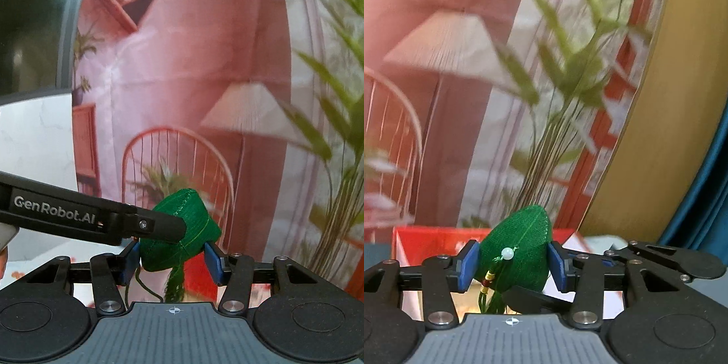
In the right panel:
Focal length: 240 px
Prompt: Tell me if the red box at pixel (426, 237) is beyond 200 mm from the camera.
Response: yes

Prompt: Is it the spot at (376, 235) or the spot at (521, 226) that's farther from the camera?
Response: the spot at (376, 235)

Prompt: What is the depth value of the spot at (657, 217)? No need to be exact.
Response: 757 mm

